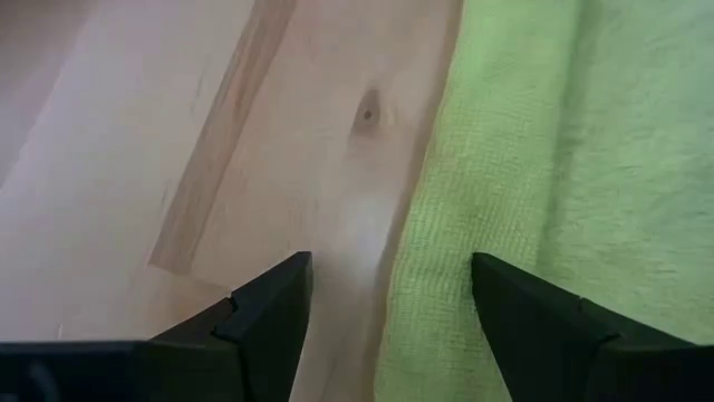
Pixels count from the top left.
Q1. Estimate the real-world distance between the spot at pixel (696, 277) and the spot at pixel (415, 276).
A) 2in B) 11in C) 4in D) 6in
A1. C

Q2. Estimate the real-world distance between the spot at pixel (340, 109) and the spot at pixel (642, 163).
A) 4in B) 7in
A2. A

Q3. Estimate the real-world distance between the spot at pixel (425, 19) and the spot at pixel (473, 382).
A) 10in B) 5in
A3. B

Q4. Figure out whether the spot at pixel (220, 309) or the spot at pixel (415, 276) is nearer the camera.
A) the spot at pixel (415, 276) B) the spot at pixel (220, 309)
A4. B

Q5. Find the distance between the spot at pixel (642, 163) and the camera.
A) 7in B) 5in
A5. B

Q6. 2.2in — is the spot at pixel (473, 382) closer than that to the camera?
A) Yes B) No
A6. B

Q7. Say the depth of the spot at pixel (340, 109).
A) 2in B) 10in C) 5in
A7. C

Q8. I want to know how far the spot at pixel (425, 19) is from the camera.
A) 2in B) 5in
A8. B

